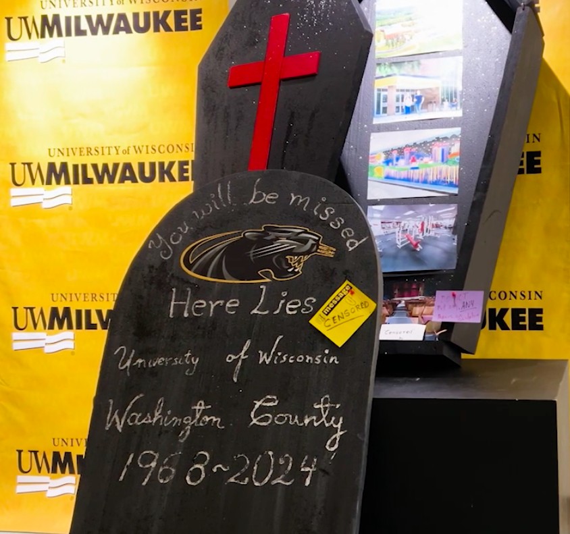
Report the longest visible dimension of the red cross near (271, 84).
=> Roughly 0.26 m
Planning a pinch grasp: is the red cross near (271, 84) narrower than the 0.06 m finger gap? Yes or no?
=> No
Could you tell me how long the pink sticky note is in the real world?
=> Roughly 0.08 m
